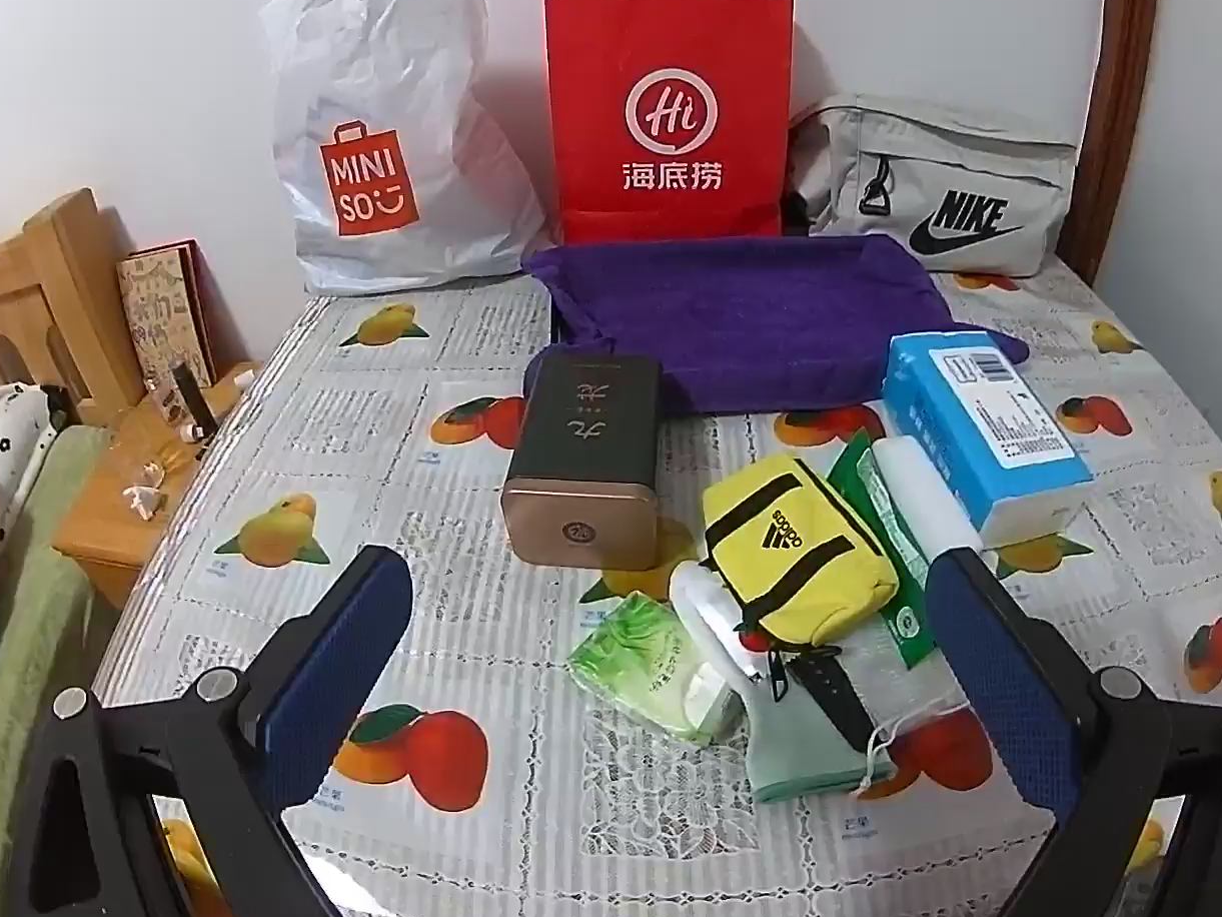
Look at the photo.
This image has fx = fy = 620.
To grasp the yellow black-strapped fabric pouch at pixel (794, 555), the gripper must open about 2.9 inches.
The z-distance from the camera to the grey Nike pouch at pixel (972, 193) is 22.8 inches.
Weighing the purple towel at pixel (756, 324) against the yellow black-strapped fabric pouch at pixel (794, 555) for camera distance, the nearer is the yellow black-strapped fabric pouch.
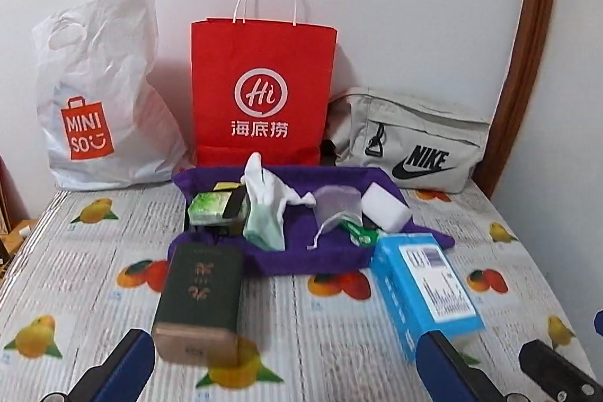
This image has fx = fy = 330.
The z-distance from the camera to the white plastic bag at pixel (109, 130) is 16.3 inches.
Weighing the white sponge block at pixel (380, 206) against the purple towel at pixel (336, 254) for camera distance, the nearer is the purple towel.
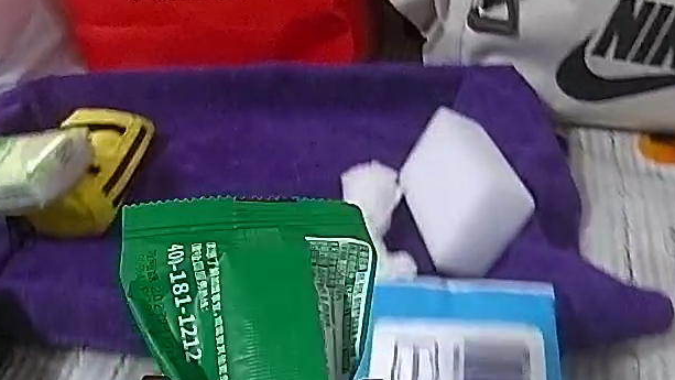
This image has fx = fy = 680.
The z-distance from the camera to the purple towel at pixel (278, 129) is 17.6 inches.
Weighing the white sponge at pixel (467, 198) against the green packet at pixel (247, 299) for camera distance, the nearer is the green packet.
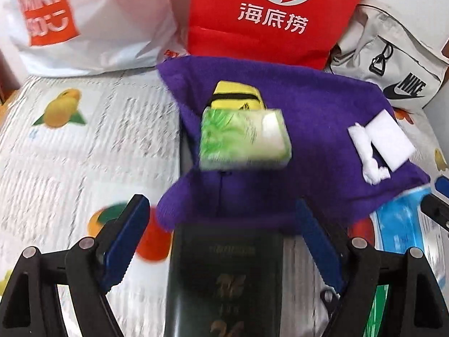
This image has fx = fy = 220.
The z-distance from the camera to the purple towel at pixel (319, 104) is 12.3 inches.
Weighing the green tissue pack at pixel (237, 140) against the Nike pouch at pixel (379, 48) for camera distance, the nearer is the green tissue pack.
